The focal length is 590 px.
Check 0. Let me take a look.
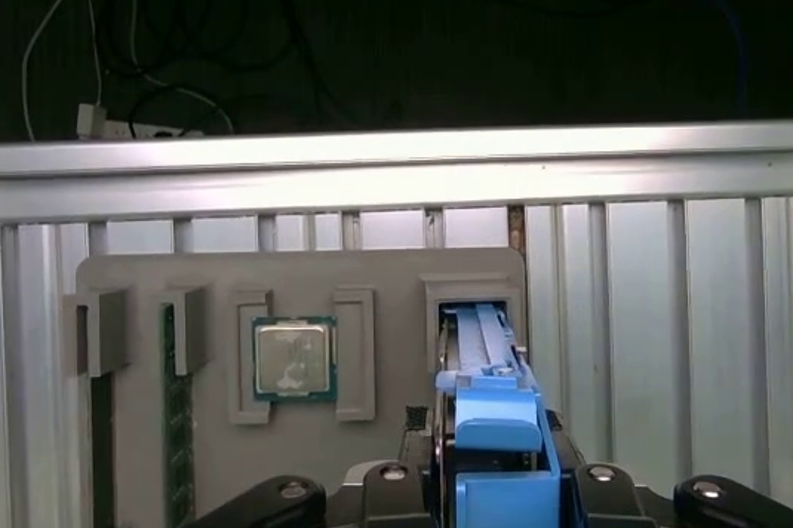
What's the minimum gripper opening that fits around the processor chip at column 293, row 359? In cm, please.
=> 3.6
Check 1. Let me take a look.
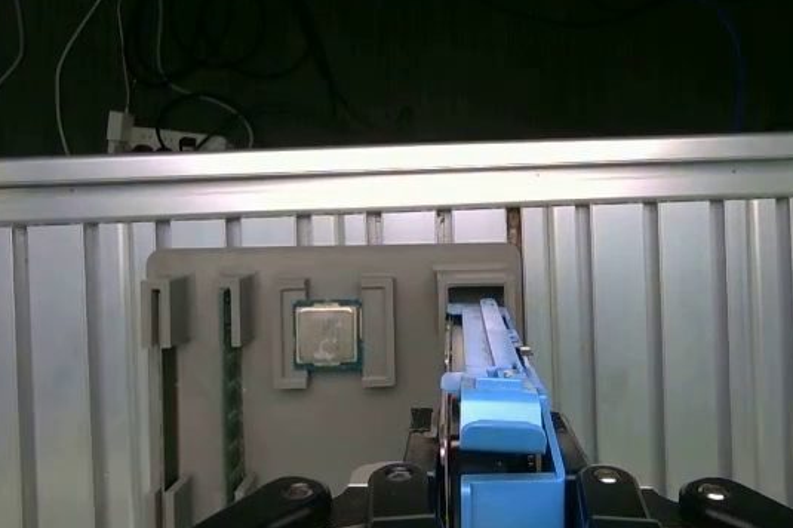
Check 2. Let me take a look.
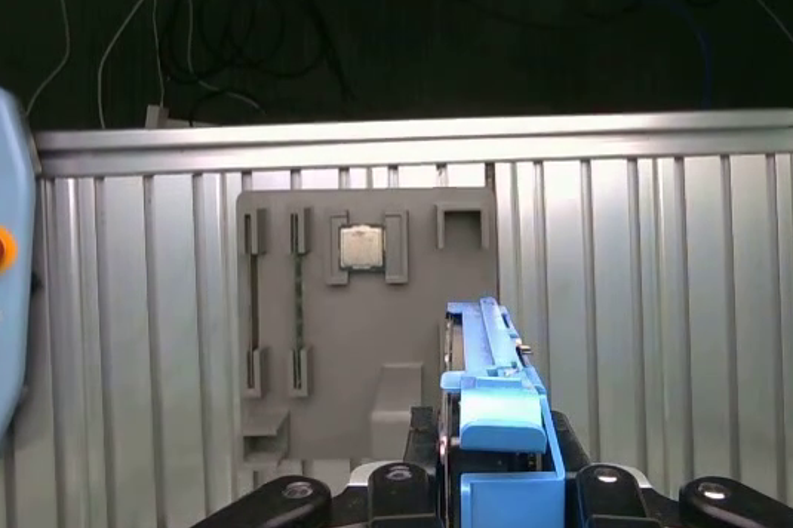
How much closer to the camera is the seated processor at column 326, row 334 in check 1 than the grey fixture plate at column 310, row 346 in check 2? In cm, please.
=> 15.5
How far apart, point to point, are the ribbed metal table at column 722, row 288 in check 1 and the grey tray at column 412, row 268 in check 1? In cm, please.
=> 18.2
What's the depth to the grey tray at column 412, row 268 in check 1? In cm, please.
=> 32.7
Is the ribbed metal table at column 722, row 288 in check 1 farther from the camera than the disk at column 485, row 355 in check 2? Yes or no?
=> yes
